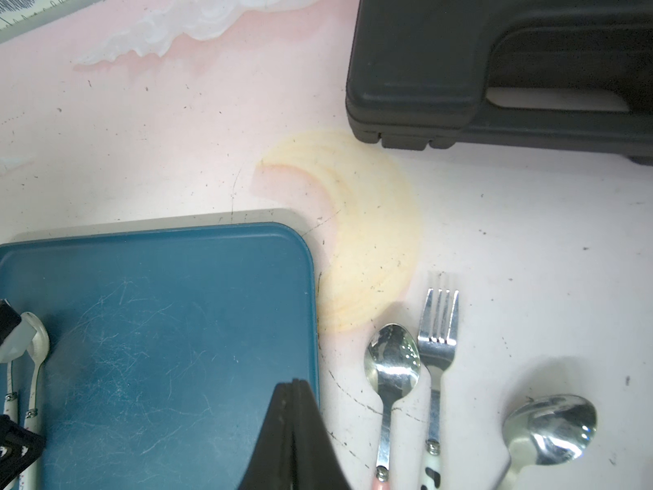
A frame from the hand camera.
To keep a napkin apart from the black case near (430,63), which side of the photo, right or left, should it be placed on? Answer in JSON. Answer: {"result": "left"}
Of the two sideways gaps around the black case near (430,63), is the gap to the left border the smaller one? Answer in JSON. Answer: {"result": "no"}
